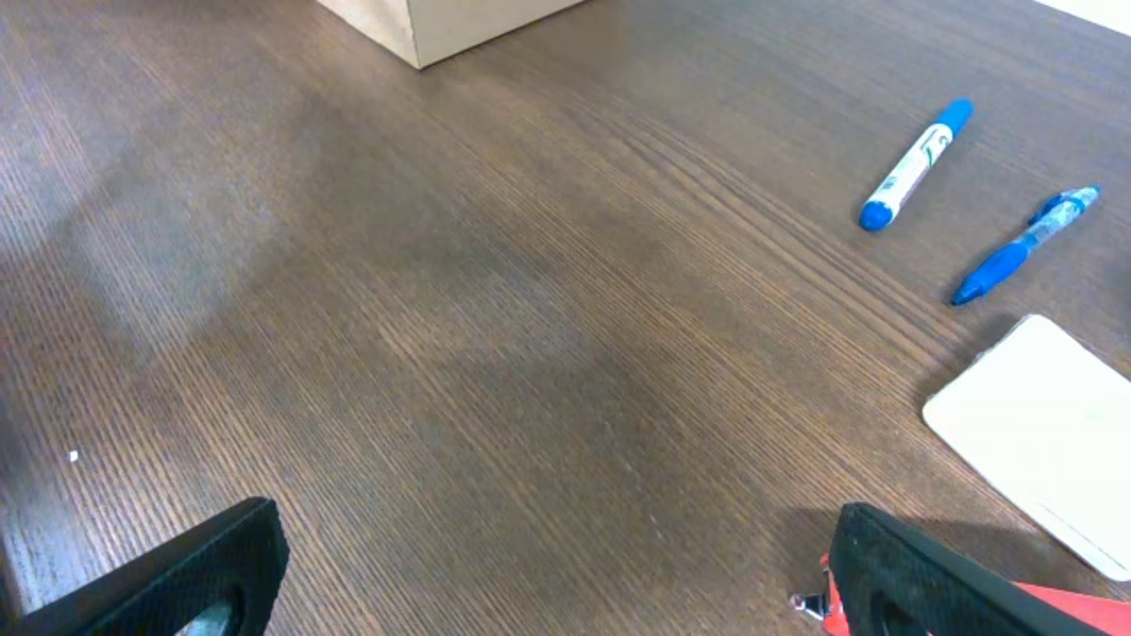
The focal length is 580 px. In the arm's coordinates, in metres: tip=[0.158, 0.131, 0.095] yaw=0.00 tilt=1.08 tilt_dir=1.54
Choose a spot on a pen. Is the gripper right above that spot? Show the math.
Pen: pixel (1025, 244)
Where the gripper would land: (543, 633)
Offset right in the picture ≈ 0.236 m
Offset up in the picture ≈ 0.171 m
Picture right, in the arm's axes = (cos(yaw), sin(yaw)) = (cos(0.00), sin(0.00)) = (1.000, 0.000)
Picture up, in the arm's axes = (-sin(yaw), cos(yaw)) = (0.000, 1.000)
Move = offset right × picture right + offset up × picture up = 0.236 × (1.000, 0.000) + 0.171 × (0.000, 1.000) = (0.236, 0.171) m
Target = tip + move = (0.158, 0.131) + (0.236, 0.171) = (0.394, 0.302) m
Distance to move = √(0.236² + 0.171²) = 0.291 m
Lined up (within 0.02 m)? 0.291 ≥ 0.02, so no
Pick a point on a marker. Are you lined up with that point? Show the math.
Marker: pixel (916, 165)
Where the gripper would land: (543, 633)
Offset right in the picture ≈ 0.198 m
Offset up in the picture ≈ 0.226 m
Picture right, in the arm's axes = (cos(yaw), sin(yaw)) = (cos(0.00), sin(0.00)) = (1.000, 0.000)
Picture up, in the arm's axes = (-sin(yaw), cos(yaw)) = (0.000, 1.000)
Move = offset right × picture right + offset up × picture up = 0.198 × (1.000, 0.000) + 0.226 × (0.000, 1.000) = (0.198, 0.226) m
Target = tip + move = (0.158, 0.131) + (0.198, 0.226) = (0.356, 0.357) m
Distance to move = √(0.198² + 0.226²) = 0.300 m
Lined up (within 0.02 m)? 0.300 ≥ 0.02, so no
